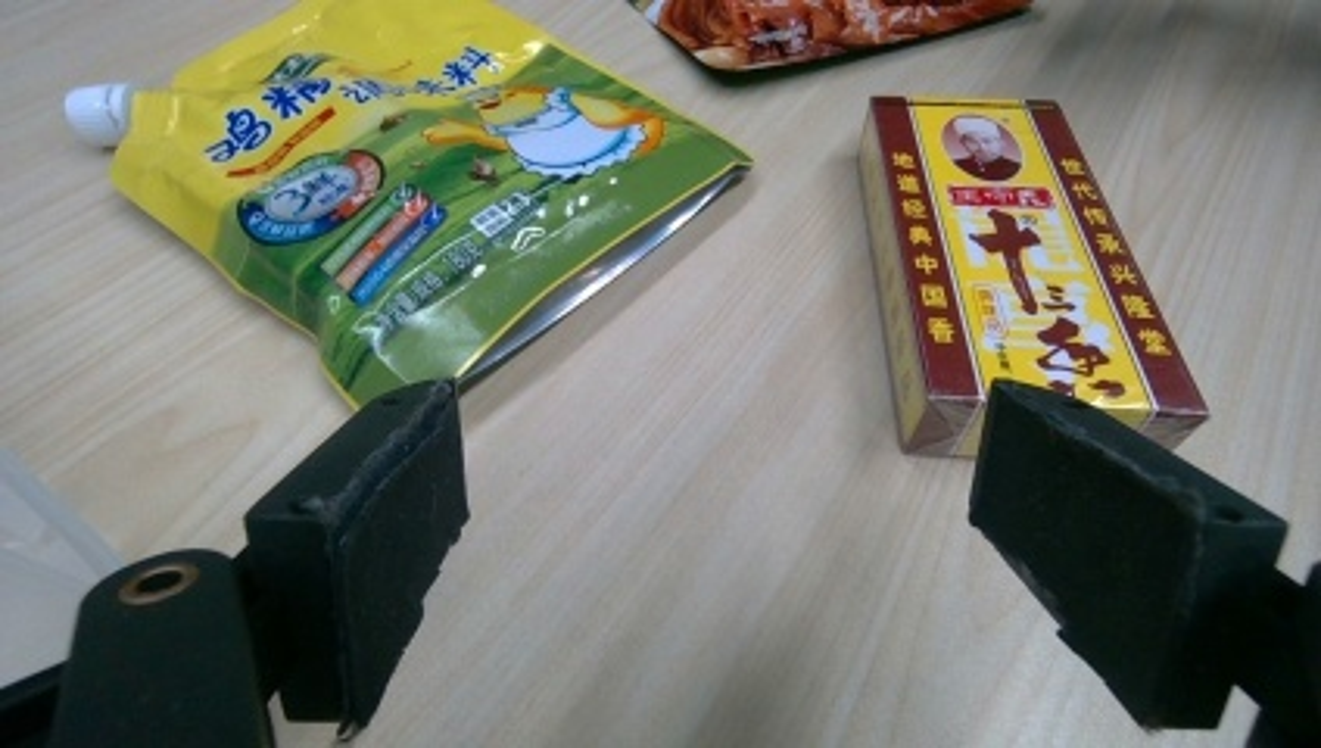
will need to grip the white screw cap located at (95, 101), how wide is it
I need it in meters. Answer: 0.021 m
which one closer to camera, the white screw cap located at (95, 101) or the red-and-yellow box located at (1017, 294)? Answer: the red-and-yellow box
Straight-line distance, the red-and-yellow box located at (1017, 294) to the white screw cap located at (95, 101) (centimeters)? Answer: 29.6 cm
